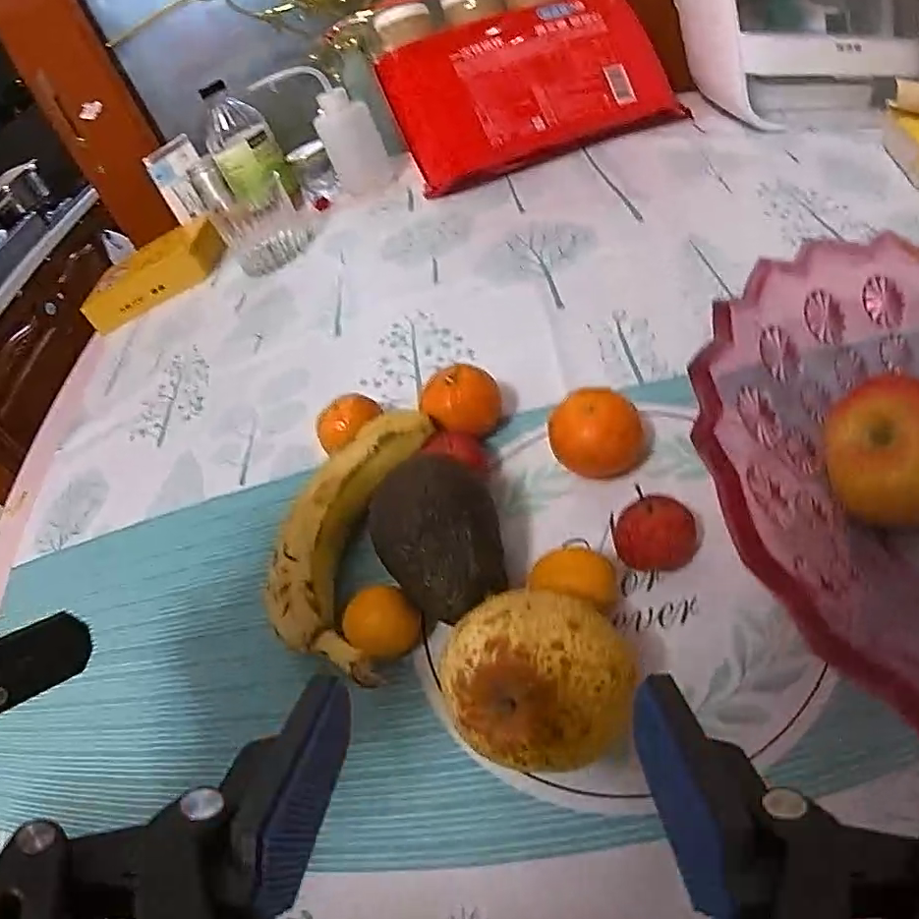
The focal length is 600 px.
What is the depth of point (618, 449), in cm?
27.3
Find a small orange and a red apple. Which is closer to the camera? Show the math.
Small orange: pixel (595, 431), depth ~ 27.2 cm
Red apple: pixel (894, 435), depth ~ 19.7 cm
Depths: 19.7 < 27.2
Answer: red apple
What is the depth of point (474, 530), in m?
0.25
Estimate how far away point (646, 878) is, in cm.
19.2
